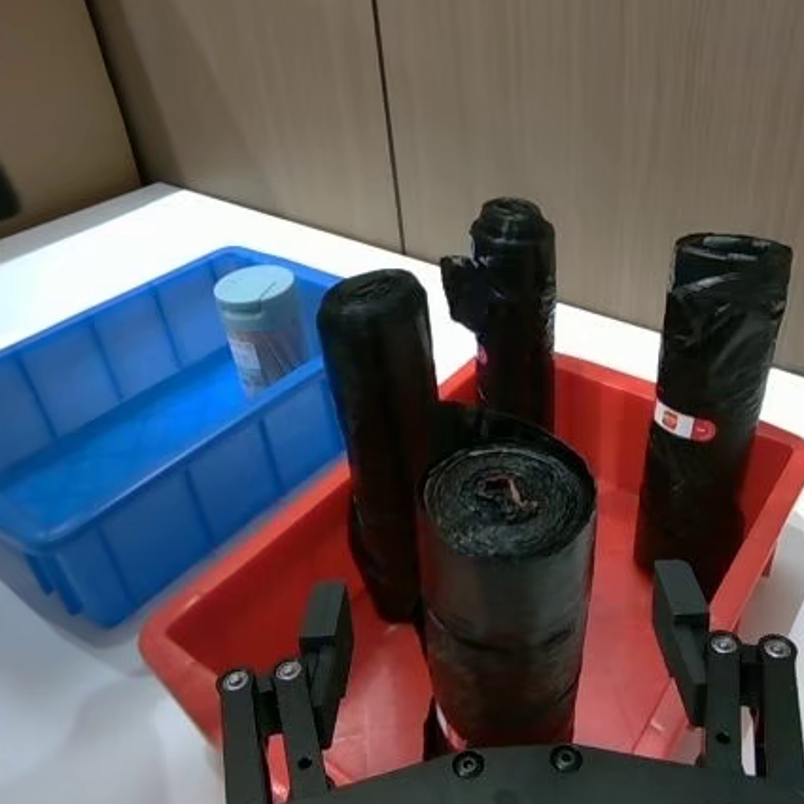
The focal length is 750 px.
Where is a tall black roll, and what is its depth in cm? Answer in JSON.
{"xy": [725, 301], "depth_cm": 28.0}
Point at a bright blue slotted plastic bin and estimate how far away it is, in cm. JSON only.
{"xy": [103, 445], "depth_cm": 46.0}
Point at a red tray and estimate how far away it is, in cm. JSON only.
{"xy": [237, 615], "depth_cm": 29.2}
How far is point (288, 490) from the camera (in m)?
0.42
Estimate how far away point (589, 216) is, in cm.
54.1
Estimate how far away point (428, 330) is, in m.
0.28
